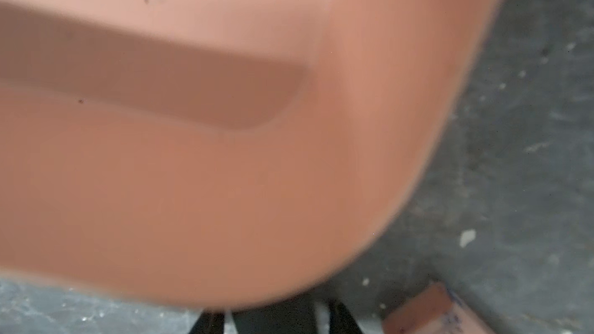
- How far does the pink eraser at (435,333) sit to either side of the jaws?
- Right 47 mm
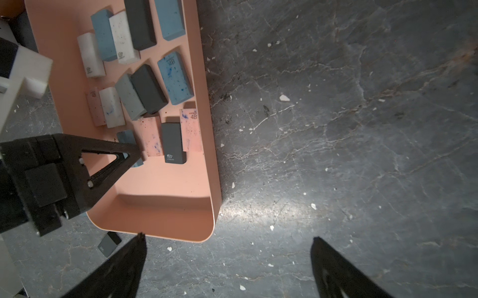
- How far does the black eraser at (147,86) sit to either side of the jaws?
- Left 95 mm
